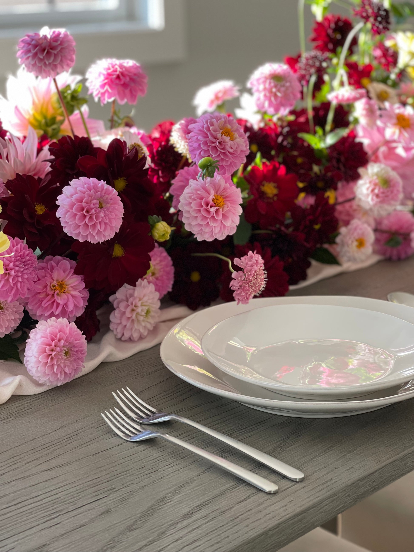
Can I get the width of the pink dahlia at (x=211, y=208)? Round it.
6 cm.
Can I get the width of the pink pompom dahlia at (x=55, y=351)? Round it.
6 cm.
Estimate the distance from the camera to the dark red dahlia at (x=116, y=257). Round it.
87 cm.
